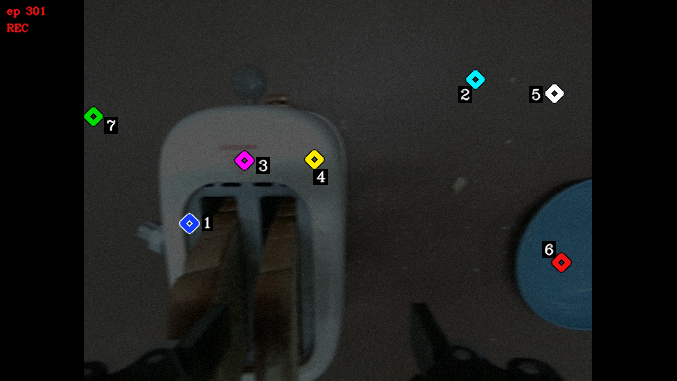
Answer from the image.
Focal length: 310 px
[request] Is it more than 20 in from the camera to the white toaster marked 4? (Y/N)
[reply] N.
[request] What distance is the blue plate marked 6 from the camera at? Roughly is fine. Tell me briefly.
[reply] 15 in.
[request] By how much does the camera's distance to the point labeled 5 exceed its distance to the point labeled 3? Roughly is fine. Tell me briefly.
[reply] That's about 6 in.
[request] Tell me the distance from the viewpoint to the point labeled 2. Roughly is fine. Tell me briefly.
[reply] The depth is 14 in.
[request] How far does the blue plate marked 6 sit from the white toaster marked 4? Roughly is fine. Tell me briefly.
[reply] Straight line: 14 in.
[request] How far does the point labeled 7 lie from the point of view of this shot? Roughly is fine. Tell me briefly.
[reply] Maybe 14 in.
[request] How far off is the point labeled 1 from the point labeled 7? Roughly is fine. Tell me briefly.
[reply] It comes to 10 in.
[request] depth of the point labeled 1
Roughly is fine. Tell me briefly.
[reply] 8 in or so.
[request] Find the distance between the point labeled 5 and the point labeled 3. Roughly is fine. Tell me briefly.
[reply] 14 in
